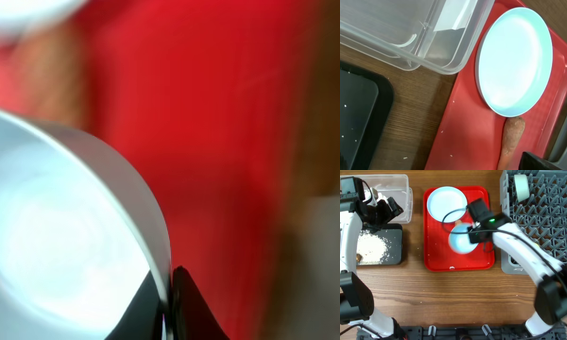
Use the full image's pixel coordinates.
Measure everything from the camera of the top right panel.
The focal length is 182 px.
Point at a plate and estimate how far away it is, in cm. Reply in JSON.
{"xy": [513, 60], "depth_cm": 32.7}
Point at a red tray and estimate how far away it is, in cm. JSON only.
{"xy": [471, 141], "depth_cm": 31.9}
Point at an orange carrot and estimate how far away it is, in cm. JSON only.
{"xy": [510, 143], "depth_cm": 33.6}
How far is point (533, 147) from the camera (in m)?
0.410
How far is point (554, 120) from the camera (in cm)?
41.4
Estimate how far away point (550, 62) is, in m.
0.352
